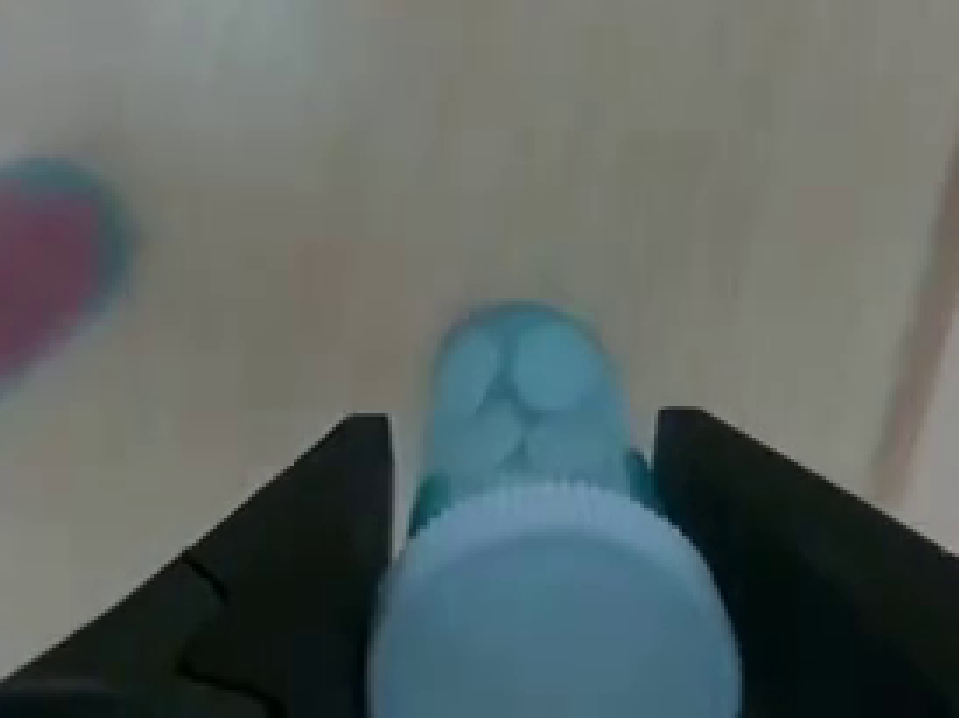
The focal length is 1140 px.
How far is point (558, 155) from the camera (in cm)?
13.0
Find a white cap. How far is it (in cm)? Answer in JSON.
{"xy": [551, 653], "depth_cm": 7.5}
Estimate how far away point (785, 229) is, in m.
0.130
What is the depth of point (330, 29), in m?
0.128
